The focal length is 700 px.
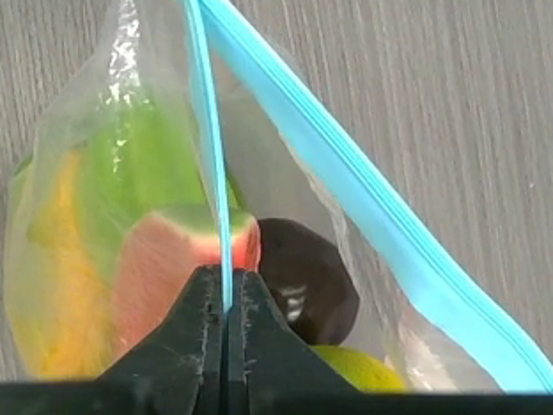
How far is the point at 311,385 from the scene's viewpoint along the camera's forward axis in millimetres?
85

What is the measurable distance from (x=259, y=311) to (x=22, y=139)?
0.255 m

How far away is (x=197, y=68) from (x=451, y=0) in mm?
376

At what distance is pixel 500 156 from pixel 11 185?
1.031 feet

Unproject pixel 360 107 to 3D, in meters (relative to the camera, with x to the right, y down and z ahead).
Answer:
(0.051, -0.061, 0.424)

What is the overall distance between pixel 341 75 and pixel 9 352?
24.2cm

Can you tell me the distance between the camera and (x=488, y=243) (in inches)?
18.27

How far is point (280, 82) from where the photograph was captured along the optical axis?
12.7 cm

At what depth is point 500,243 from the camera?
1.538 ft

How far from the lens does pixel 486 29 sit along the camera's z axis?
0.474 metres

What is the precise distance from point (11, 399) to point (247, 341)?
68 millimetres

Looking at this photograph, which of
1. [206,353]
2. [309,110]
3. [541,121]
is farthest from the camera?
[541,121]

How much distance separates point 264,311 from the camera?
0.116 metres

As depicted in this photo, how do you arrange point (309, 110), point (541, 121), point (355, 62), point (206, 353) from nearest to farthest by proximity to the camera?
1. point (206, 353)
2. point (309, 110)
3. point (355, 62)
4. point (541, 121)

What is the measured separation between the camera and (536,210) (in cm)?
48.4

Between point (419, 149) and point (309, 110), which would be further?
point (419, 149)

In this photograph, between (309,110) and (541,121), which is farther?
(541,121)

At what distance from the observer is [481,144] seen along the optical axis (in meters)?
0.466

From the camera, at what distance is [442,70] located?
0.455 m

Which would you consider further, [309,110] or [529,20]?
[529,20]

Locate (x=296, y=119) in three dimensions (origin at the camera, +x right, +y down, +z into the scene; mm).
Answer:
(4, -17, 131)

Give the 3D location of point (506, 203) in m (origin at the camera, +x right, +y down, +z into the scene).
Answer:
(0.153, -0.003, 0.473)

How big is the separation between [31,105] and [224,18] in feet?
0.798
